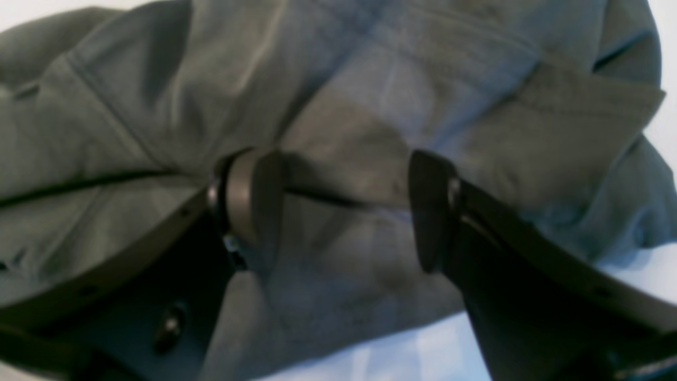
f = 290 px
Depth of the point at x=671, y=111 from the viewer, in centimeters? 14.2
